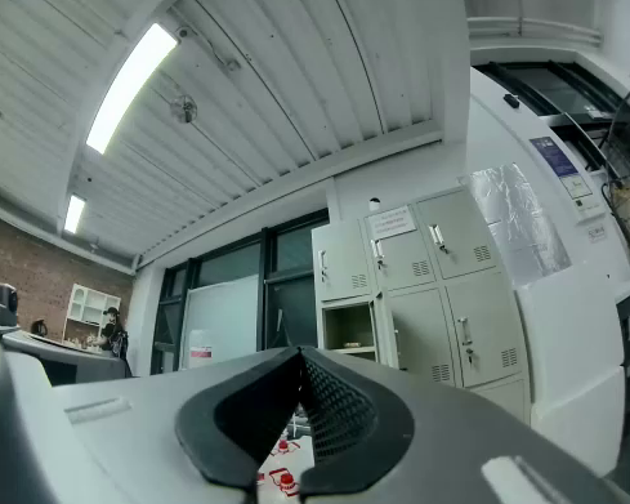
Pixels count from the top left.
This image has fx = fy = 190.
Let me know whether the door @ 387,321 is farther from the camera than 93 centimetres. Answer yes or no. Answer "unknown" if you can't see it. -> No
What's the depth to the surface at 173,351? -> 249 centimetres
